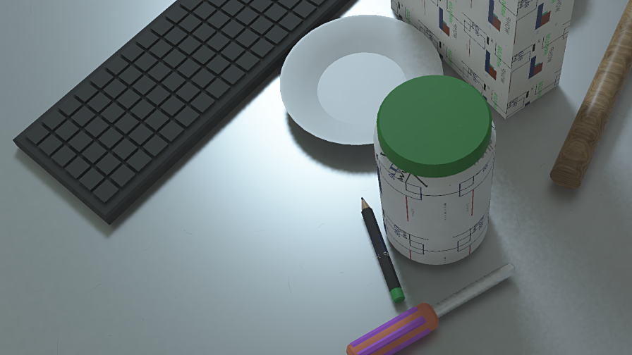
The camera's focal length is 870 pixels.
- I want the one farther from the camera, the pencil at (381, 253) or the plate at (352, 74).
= plate
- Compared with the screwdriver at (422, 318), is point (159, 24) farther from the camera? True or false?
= true
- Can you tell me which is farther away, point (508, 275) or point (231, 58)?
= point (231, 58)
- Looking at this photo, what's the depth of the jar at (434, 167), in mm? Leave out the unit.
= 553
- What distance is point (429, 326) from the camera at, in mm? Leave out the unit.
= 628
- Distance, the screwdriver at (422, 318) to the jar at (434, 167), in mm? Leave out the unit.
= 130
